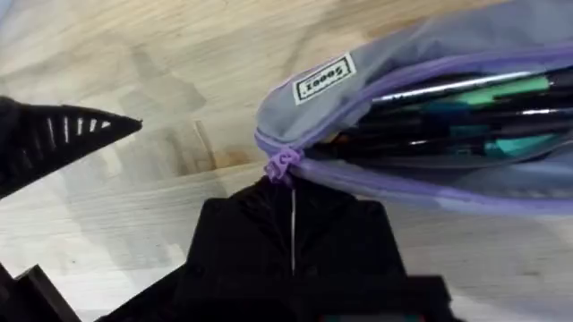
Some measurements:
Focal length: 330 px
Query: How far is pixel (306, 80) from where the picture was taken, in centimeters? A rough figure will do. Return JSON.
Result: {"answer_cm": 21}
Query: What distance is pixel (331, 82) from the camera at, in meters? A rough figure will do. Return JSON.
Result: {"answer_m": 0.20}
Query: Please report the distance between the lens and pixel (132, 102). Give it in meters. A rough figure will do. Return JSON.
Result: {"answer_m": 0.30}
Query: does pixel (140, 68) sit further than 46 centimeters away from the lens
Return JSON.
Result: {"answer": false}
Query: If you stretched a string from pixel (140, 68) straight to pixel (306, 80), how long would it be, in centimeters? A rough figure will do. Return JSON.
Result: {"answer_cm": 16}
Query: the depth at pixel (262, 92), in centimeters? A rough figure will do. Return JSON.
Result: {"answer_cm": 26}
